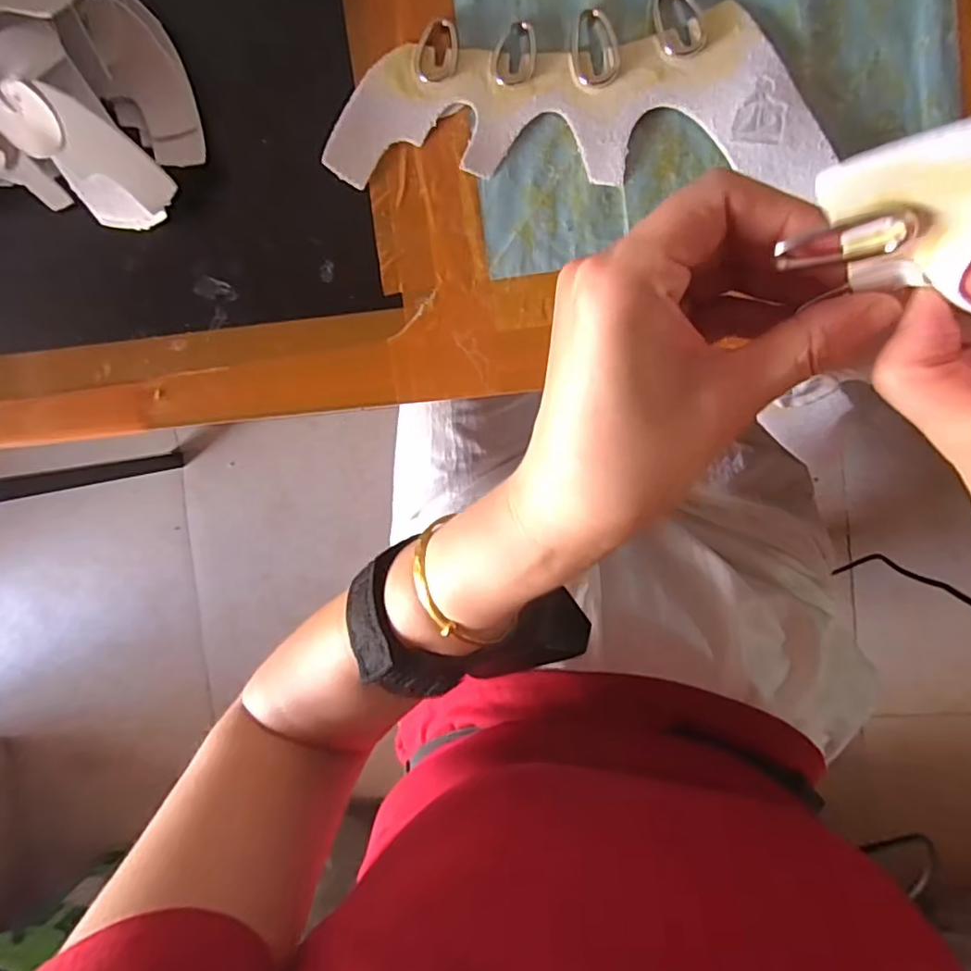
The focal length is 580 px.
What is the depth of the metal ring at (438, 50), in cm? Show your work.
Opposite edges: (436, 18), (436, 82)
True size ≈ 2.8 cm
Size in the image = 82 - 18 = 64 px
Distance from the camera = focal length · true size / size in the image = 580 · 2.8 / 64 = 25.4 cm
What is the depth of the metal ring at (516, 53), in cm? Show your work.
Opposite edges: (514, 22), (514, 86)
True size ≈ 2.8 cm
Size in the image = 86 - 22 = 64 px
Distance from the camera = focal length · true size / size in the image = 580 · 2.8 / 64 = 25.4 cm
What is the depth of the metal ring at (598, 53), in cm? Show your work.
Opposite edges: (588, 8), (599, 87)
True size ≈ 3.4 cm
Size in the image = √((599 - 588)² + (87 - 8)²) = 80 px
Distance from the camera = focal length · true size / size in the image = 580 · 3.4 / 80 = 24.6 cm
